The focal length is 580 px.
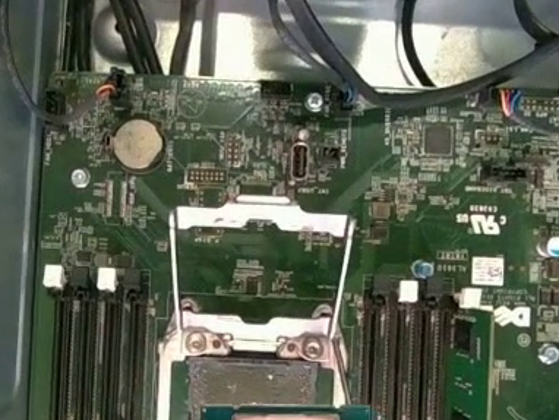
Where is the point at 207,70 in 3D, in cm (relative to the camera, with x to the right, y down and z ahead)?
(-3.2, -6.1, 25.6)

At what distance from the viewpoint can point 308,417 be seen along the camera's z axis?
0.497ft

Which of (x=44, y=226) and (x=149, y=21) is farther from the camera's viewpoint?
(x=149, y=21)

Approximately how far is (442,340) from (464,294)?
0.98 inches

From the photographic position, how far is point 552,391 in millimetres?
238

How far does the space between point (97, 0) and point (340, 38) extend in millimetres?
109

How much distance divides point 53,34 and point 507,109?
18.7 cm

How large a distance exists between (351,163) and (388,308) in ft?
0.199

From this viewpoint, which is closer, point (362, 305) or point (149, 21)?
point (362, 305)

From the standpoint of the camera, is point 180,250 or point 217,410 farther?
point 180,250

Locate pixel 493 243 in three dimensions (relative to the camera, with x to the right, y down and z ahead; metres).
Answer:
(0.088, 0.014, 0.242)

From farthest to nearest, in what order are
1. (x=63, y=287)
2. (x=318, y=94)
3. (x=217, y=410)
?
(x=318, y=94), (x=63, y=287), (x=217, y=410)

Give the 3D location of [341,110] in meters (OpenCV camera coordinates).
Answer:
(0.025, -0.041, 0.242)

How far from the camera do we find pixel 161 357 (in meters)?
0.229

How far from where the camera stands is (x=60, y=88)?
0.780 ft

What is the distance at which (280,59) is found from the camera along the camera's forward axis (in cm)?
25.8

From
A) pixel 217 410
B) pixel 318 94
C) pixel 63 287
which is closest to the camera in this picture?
pixel 217 410

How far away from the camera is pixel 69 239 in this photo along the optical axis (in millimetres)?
233

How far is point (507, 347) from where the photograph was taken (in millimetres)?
239

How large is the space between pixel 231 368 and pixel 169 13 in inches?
6.17

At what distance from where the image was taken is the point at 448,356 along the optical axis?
23.0 centimetres

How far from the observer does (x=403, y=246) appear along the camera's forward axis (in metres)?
0.240

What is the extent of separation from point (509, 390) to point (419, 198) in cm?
8.6
